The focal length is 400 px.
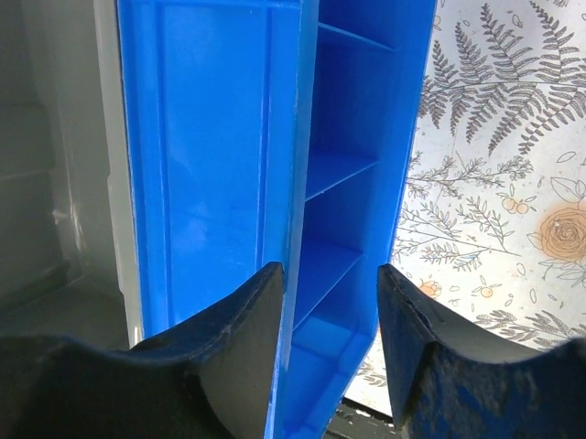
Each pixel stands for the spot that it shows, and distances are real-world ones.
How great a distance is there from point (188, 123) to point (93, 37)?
0.329 meters

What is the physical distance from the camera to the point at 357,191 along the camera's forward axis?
0.970ft

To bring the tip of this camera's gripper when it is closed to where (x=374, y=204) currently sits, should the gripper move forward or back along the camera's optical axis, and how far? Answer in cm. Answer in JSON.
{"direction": "forward", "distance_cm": 14.4}

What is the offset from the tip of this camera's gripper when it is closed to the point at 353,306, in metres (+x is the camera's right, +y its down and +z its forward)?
(0.037, 0.052, 0.176)

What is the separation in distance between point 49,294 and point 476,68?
524 mm

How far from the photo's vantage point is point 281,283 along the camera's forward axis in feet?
0.455

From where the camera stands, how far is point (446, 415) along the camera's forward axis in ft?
0.192

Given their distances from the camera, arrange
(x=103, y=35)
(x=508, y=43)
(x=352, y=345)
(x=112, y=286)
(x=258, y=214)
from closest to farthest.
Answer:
(x=258, y=214) < (x=103, y=35) < (x=508, y=43) < (x=352, y=345) < (x=112, y=286)

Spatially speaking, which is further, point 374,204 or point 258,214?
point 374,204

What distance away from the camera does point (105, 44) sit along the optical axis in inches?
7.63

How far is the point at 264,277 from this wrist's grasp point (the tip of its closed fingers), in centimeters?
3.2

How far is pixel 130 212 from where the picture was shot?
218 mm

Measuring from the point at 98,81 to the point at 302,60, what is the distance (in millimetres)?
366

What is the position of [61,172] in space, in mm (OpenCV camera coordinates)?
(-267, -55, 487)

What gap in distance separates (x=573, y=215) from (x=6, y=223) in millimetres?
536

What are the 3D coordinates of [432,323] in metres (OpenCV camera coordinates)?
(0.031, 0.023, 0.085)

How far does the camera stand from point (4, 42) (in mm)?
407

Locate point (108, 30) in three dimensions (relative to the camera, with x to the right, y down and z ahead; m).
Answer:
(-0.084, -0.087, 0.191)

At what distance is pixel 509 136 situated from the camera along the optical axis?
0.893 ft

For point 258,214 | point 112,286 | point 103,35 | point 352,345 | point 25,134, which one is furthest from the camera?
point 112,286

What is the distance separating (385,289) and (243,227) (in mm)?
68

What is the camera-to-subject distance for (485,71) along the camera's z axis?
0.878 feet

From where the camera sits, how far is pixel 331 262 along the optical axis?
0.962 feet

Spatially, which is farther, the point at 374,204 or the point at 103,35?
the point at 374,204

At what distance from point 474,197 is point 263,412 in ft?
0.819

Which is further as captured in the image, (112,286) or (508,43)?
(112,286)

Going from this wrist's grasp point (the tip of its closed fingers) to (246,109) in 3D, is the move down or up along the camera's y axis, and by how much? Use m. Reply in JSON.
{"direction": "up", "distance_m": 0.060}
